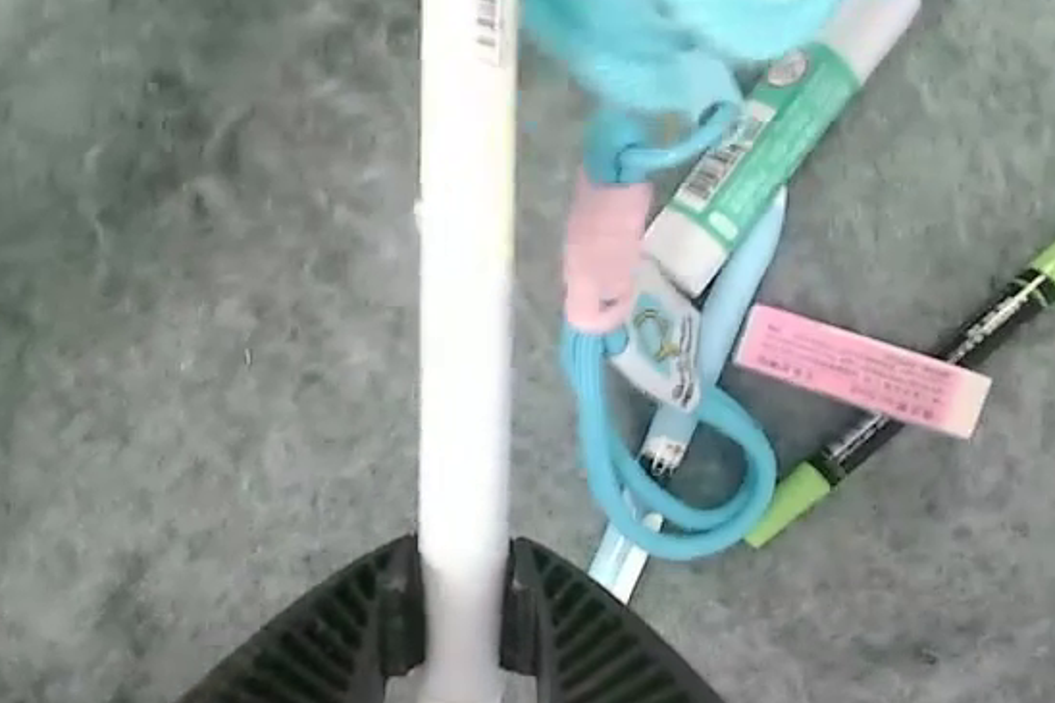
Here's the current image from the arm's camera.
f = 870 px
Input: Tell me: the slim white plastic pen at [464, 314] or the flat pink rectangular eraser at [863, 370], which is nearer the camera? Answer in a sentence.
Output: When the slim white plastic pen at [464, 314] and the flat pink rectangular eraser at [863, 370] are compared by distance to the camera, the closer is the slim white plastic pen.
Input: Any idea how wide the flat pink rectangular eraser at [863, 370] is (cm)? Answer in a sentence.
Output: The flat pink rectangular eraser at [863, 370] has a width of 1.7 cm.
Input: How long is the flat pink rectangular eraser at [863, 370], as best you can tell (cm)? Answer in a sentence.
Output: Taking its longest dimension, the flat pink rectangular eraser at [863, 370] measures about 5.9 cm.
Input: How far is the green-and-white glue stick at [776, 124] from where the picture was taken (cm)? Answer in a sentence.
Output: The camera sees the green-and-white glue stick at [776, 124] at a depth of 20.1 cm.
